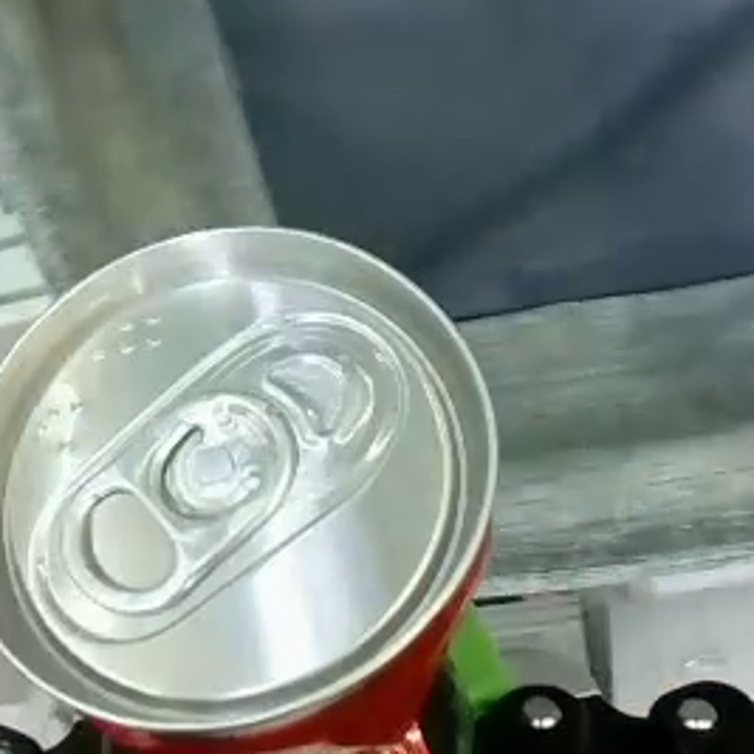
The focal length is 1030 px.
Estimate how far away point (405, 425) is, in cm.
10.1
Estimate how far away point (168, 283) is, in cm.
11.2
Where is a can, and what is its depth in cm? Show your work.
Position in the image: (230, 464)
Edges: (120, 739), (340, 243)
Span in pixels = √((340 - 120)² + (739 - 243)²) = 543 px
Physical span ≈ 5.5 cm
Depth = focal length · physical span / span in pixels = 1030 · 5.5 / 543 = 10.4 cm
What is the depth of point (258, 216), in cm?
30.6
